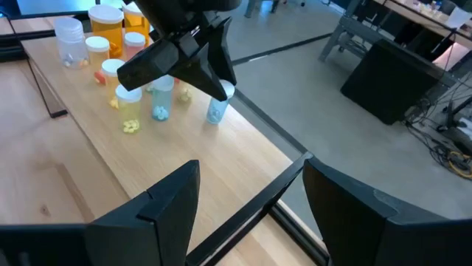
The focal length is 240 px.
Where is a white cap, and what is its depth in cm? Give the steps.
Location: (105, 14)
Opposite edges: (88, 14), (122, 14)
Apparent size = 122 - 88 = 34 px
True size ~ 4.5 cm
Distance from the camera = focal length * true size / apparent size = 240 * 4.5 / 34 = 31.8 cm
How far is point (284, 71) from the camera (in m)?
2.458
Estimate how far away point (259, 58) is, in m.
2.505
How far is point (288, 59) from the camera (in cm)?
264.9
